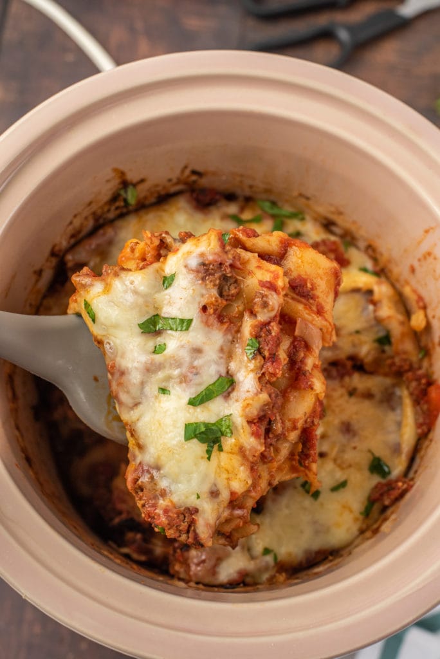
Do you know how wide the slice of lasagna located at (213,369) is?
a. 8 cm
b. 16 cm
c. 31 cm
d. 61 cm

a. 8 cm

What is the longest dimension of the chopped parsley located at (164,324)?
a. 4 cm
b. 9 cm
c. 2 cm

c. 2 cm

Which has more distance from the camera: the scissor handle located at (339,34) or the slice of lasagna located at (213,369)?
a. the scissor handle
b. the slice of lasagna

a. the scissor handle

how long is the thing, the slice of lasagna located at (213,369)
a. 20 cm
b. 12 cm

b. 12 cm

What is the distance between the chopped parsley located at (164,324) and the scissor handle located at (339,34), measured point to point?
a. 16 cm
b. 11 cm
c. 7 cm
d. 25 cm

d. 25 cm

